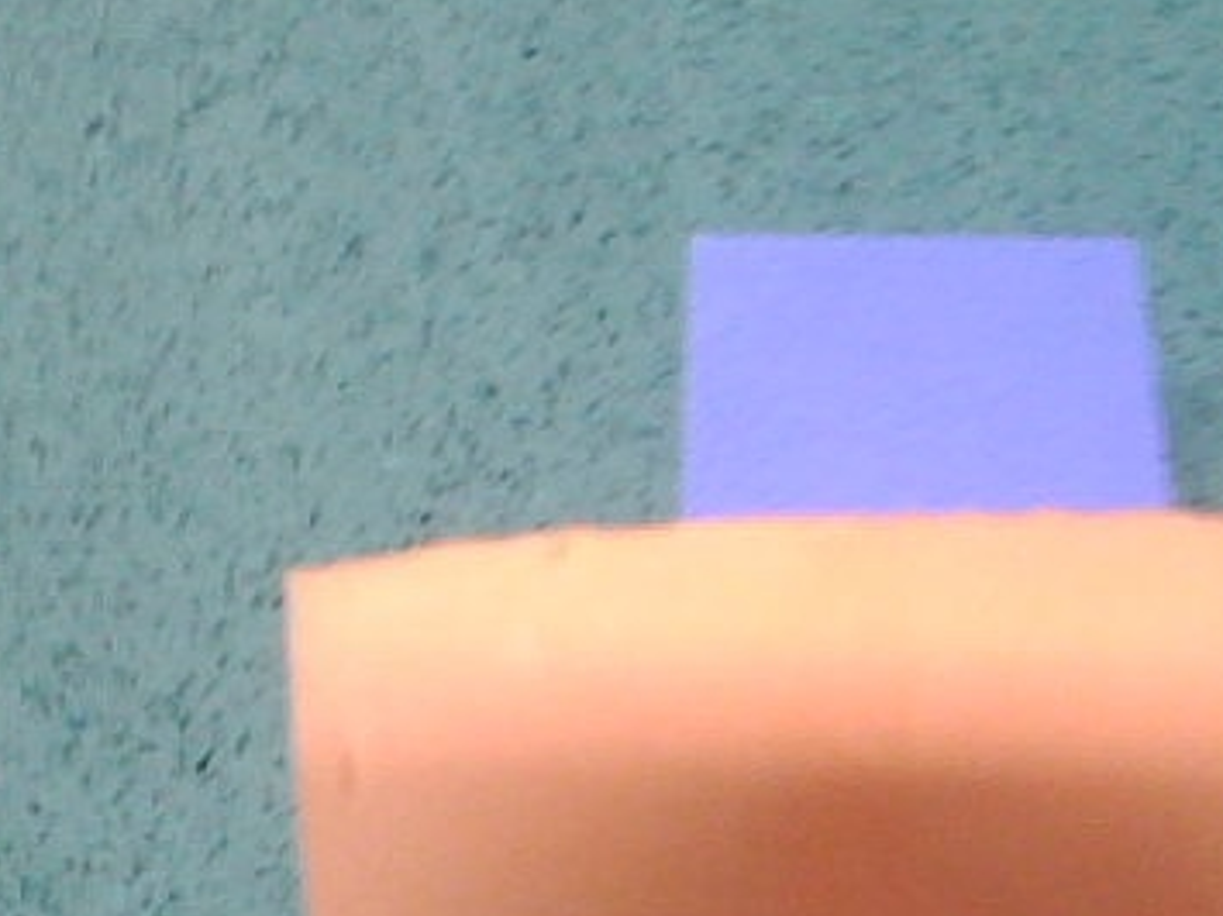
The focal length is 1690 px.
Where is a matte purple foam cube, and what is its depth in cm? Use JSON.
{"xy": [869, 370], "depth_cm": 21.5}
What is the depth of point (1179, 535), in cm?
8.6
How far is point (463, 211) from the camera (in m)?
0.31
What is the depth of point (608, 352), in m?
0.29
